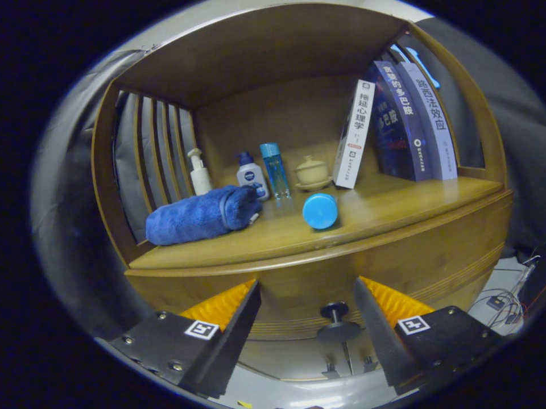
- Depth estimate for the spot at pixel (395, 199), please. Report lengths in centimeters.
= 18.4
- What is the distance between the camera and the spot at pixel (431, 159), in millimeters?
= 205
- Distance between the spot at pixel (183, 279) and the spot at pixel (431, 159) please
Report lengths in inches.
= 15.0
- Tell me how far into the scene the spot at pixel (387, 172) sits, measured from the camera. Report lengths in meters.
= 0.357
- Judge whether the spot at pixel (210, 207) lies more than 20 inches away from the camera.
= No
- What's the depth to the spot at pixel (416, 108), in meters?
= 0.193
